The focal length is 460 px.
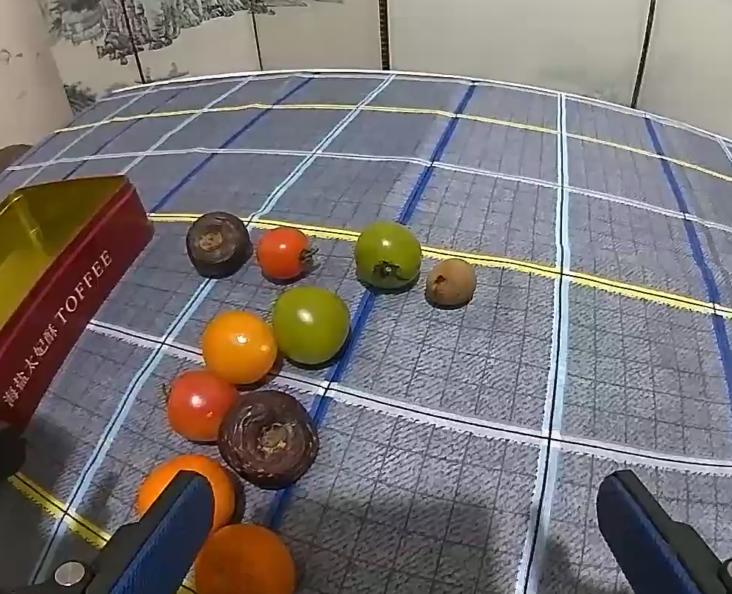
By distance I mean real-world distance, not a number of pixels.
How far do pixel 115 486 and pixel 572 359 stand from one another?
0.764 feet

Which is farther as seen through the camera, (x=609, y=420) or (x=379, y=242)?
(x=379, y=242)

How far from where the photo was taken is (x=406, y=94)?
0.474 meters

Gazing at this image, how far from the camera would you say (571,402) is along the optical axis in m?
0.192

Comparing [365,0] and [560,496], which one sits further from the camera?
[365,0]

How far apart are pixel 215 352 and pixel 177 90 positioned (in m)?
0.578

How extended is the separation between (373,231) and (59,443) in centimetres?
20.9

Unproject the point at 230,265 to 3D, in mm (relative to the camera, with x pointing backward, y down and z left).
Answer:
(-270, -20, 83)

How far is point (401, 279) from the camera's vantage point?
23.8cm

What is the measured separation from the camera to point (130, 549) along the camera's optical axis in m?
0.068

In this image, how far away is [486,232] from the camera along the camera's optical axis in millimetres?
284

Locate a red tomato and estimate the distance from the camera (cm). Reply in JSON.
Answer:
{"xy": [201, 406], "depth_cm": 18.0}

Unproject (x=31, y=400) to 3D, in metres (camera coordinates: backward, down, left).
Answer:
(-0.212, 0.055, 0.200)

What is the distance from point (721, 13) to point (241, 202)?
82.0 cm

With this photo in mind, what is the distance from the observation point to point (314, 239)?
29.2 cm

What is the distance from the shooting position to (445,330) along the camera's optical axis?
0.756 ft

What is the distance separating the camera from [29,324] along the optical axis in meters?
0.211
